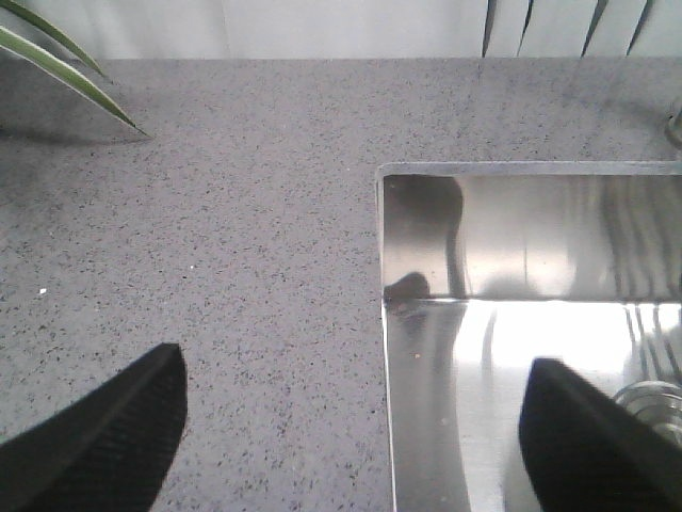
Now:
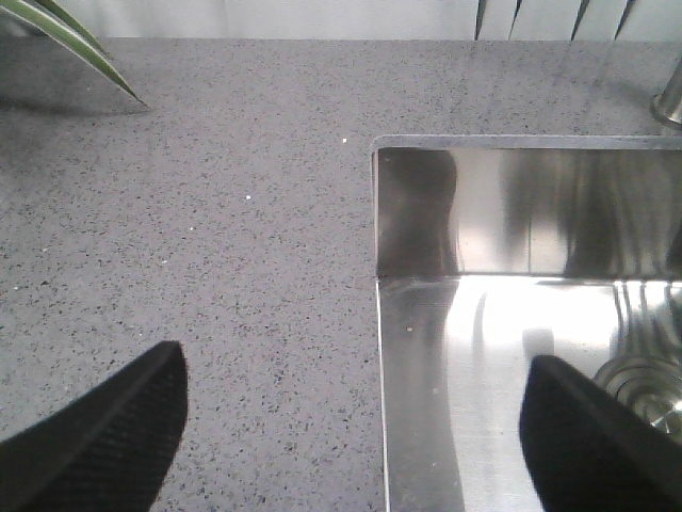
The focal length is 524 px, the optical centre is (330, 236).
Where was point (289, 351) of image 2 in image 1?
[293, 398]
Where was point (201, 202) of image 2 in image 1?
[202, 237]
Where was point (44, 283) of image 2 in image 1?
[41, 327]
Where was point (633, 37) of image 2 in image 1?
[646, 53]
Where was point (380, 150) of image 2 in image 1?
[386, 178]
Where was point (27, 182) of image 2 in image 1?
[24, 218]
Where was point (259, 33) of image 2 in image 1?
[261, 53]
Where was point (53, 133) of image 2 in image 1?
[52, 164]
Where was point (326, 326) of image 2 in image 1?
[331, 373]
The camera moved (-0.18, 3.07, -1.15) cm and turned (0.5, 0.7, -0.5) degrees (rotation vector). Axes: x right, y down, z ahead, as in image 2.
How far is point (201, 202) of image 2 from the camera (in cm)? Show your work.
In image 1: (202, 237)
Lens distortion: small
Without the rotation = (202, 237) rotated by (-0.5, -0.7, 0.5) degrees = (195, 240)
Parallax in y = 240 - 202 = 38 px
Pixels from centre = 240 - 236 = 4 px
Depth = (focal length · move down - pixels from centre · move ahead) / parallax = (524 · 3.07 - 4 · (-1.15)) / 38 = (1608.68 - (-4.6)) / 38 = 1613.28 / 38 = 42.5 cm
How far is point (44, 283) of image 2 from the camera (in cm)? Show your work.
In image 1: (41, 327)
Lens distortion: small
Without the rotation = (41, 327) rotated by (-0.5, -0.7, 0.5) degrees = (31, 330)
Parallax in y = 330 - 283 = 47 px
Pixels from centre = 330 - 236 = 94 px
Depth = (focal length · move down - pixels from centre · move ahead) / parallax = (524 · 3.07 - 94 · (-1.15)) / 47 = (1608.68 - (-108.1)) / 47 = 1716.78 / 47 = 36.5 cm
